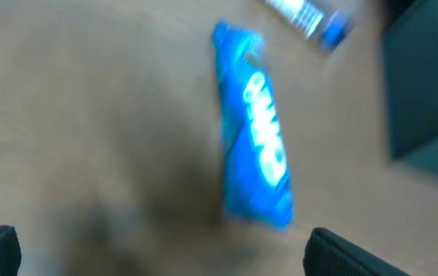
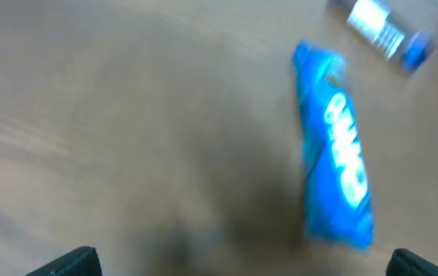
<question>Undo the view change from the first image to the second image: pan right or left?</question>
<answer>Right.</answer>
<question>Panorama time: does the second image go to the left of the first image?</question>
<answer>Yes.</answer>
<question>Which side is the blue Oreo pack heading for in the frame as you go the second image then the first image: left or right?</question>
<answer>Left.</answer>
